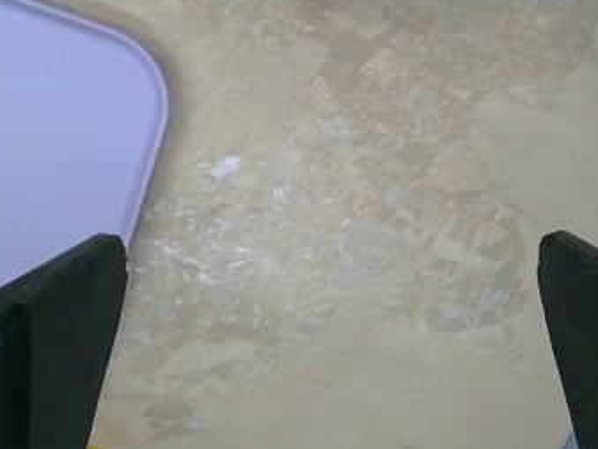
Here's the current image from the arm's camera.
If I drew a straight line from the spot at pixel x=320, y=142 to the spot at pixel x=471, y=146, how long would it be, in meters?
around 0.077 m

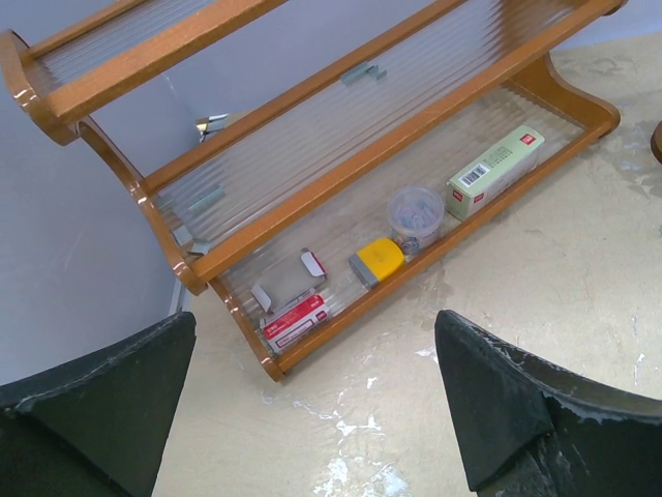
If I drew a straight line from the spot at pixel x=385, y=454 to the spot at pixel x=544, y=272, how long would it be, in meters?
around 0.242 m

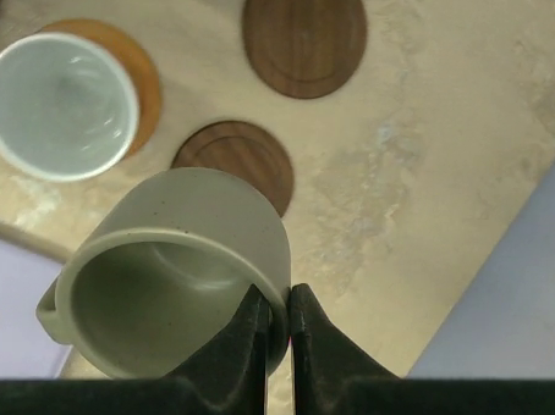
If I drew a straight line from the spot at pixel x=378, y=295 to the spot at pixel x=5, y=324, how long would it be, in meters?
around 0.291 m

